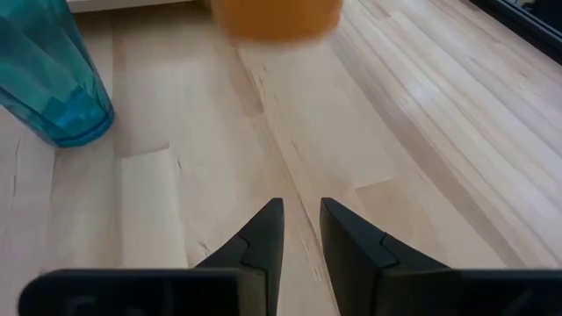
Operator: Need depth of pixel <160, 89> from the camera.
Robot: Estimated at 28.7 cm.
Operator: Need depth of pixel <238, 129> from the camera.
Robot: Estimated at 26.3 cm.
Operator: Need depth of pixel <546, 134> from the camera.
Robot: Estimated at 28.5 cm.
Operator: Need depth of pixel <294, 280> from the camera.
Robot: Estimated at 18.9 cm.
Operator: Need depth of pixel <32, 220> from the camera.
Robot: Estimated at 20.2 cm.
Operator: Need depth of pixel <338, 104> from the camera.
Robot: Estimated at 29.1 cm.
